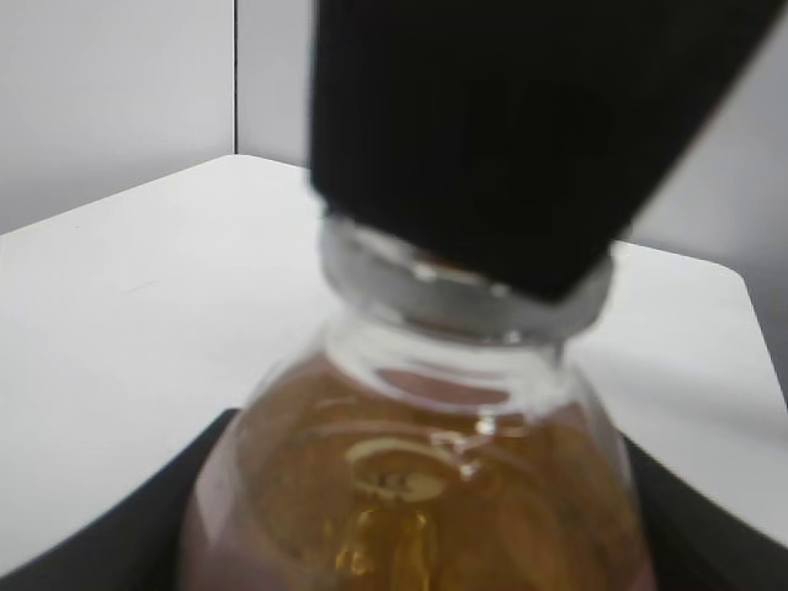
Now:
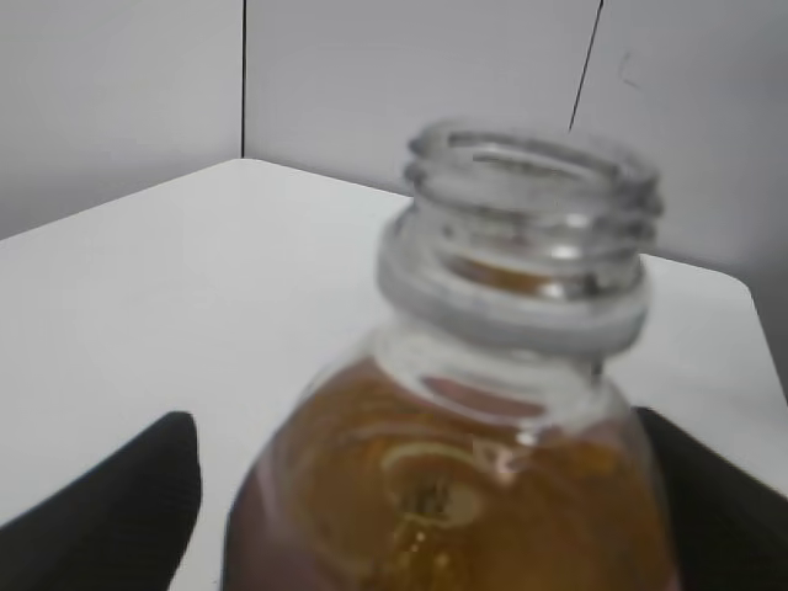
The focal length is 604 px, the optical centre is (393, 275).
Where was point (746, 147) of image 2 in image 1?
[741, 137]
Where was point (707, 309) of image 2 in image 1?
[702, 302]
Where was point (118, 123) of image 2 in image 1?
[108, 121]
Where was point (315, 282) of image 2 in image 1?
[306, 279]
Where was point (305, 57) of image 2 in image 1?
[297, 52]
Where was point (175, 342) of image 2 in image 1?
[163, 342]
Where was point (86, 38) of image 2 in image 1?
[74, 36]
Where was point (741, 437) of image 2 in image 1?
[735, 431]
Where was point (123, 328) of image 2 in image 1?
[111, 327]
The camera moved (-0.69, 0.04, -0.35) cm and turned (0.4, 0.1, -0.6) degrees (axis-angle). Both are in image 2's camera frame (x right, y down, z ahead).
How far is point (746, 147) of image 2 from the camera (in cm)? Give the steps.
In image 1: (741, 137)
Lens distortion: small
Corrected for the turn = (741, 137) rotated by (-0.4, -0.1, 0.6) degrees = (740, 145)
Shift in x = 740 - 746 = -6 px, too small to triangulate
Depth by eye: about 54.0 cm
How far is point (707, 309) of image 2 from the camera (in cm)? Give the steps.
In image 1: (702, 302)
Lens distortion: small
Corrected for the turn = (702, 302) rotated by (-0.4, -0.1, 0.6) degrees = (700, 309)
Shift in x = 700 - 707 = -7 px, too small to triangulate
Depth by eye: about 49.8 cm
